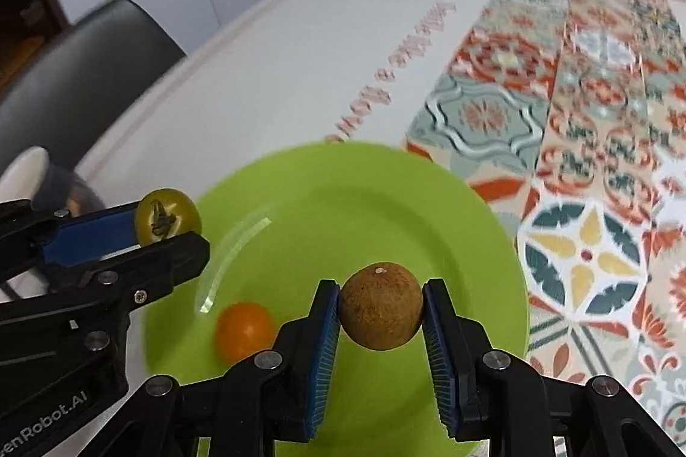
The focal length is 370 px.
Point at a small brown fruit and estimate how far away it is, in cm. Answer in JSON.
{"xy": [380, 307], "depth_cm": 10.4}
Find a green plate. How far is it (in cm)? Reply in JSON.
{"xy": [307, 214], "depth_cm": 23.6}
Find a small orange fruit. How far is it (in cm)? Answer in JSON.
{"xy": [243, 328], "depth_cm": 16.6}
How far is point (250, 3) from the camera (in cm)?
99.8
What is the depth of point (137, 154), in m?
0.29
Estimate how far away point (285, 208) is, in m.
0.24
